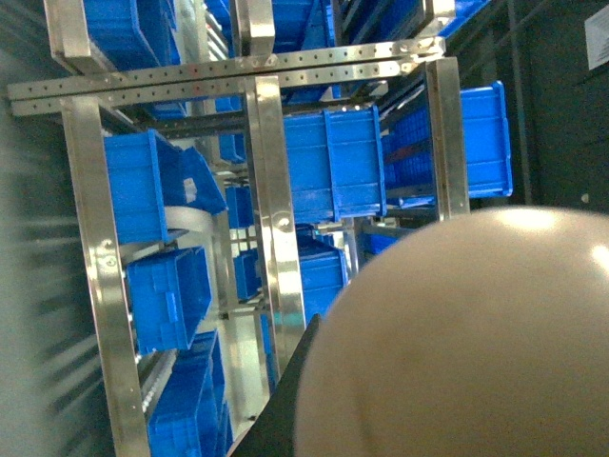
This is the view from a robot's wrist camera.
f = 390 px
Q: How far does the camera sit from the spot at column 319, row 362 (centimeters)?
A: 7.2 centimeters
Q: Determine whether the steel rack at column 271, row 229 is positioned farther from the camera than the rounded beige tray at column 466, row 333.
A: yes
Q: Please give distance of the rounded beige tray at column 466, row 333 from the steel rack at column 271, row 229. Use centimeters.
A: 110.3 centimeters
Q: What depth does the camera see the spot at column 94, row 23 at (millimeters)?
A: 1053 millimeters
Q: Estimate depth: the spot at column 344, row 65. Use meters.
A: 1.202 meters
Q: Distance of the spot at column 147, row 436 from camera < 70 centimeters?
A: no
